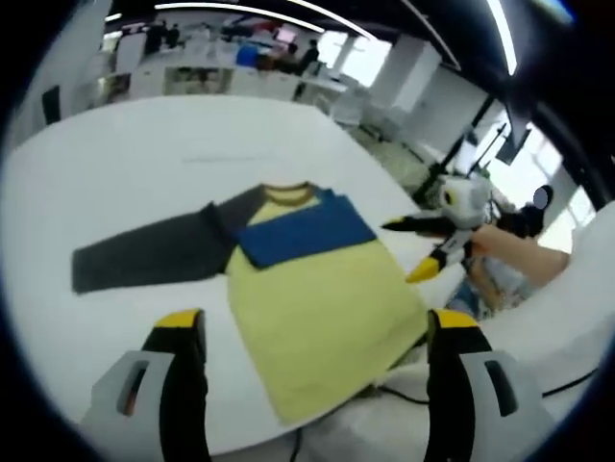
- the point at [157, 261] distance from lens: 24.6 cm
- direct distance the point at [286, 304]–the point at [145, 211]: 31.5 cm
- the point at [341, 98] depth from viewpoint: 196.7 cm
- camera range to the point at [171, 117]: 51.8 cm
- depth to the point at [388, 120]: 297.1 cm
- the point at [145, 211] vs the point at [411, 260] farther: The point at [411, 260]
